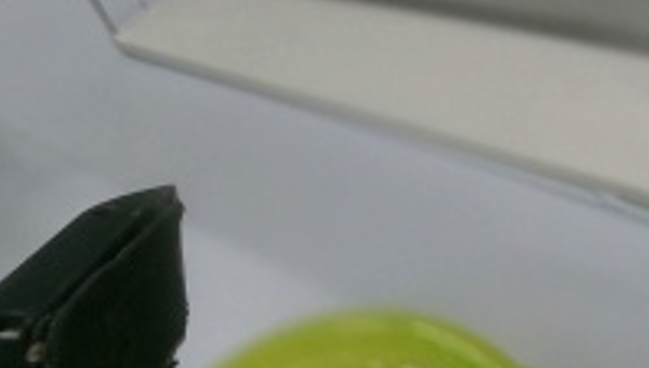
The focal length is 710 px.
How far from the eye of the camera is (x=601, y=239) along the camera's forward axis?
0.26 meters

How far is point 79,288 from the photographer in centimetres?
7.3

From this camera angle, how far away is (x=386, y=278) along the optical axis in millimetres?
282

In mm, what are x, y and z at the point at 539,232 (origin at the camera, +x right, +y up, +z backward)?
(85, -19, -273)

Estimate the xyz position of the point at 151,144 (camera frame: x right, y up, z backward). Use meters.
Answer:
(-0.093, 0.021, -0.396)

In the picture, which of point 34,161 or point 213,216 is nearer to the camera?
point 213,216

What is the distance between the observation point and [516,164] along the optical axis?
0.29 m

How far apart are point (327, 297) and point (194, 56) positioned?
19.7 centimetres

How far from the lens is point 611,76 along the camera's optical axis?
301 mm

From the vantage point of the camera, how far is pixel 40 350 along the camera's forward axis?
6.5cm

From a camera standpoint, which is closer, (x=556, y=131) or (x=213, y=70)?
(x=556, y=131)

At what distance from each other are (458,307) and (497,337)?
0.02 meters

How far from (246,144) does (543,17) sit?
0.534 feet

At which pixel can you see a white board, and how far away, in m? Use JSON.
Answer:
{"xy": [481, 83], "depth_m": 0.325}

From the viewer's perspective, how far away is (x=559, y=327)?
0.24m

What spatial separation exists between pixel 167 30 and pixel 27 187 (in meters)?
0.13

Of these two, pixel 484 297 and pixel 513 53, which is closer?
pixel 484 297

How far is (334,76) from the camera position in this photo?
14.41 inches
